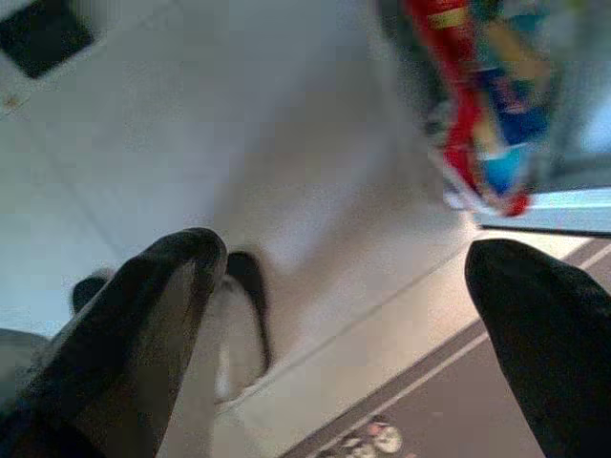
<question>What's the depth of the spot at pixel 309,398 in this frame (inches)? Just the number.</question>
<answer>25.5</answer>
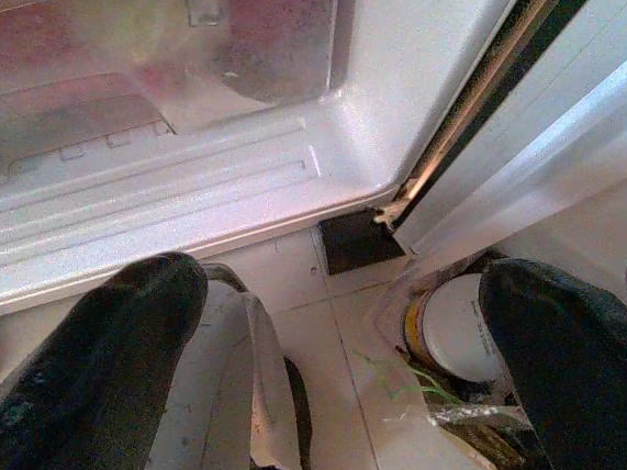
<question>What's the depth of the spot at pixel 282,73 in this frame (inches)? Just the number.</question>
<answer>15.8</answer>
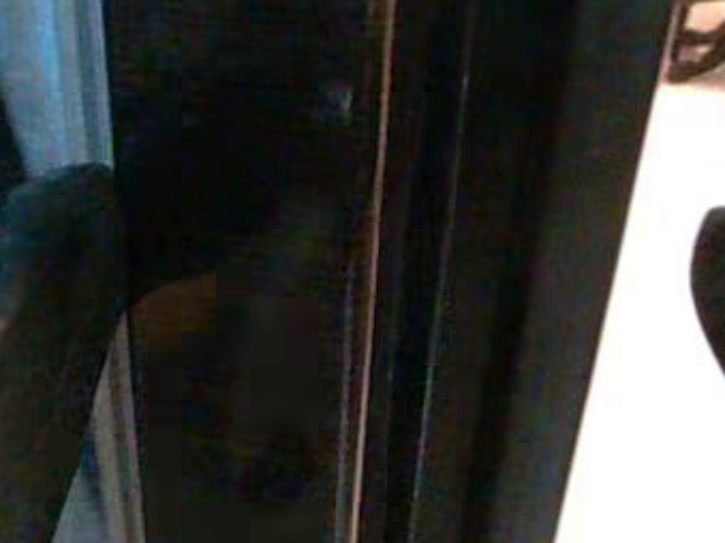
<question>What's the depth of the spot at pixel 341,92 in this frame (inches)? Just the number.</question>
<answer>3.3</answer>
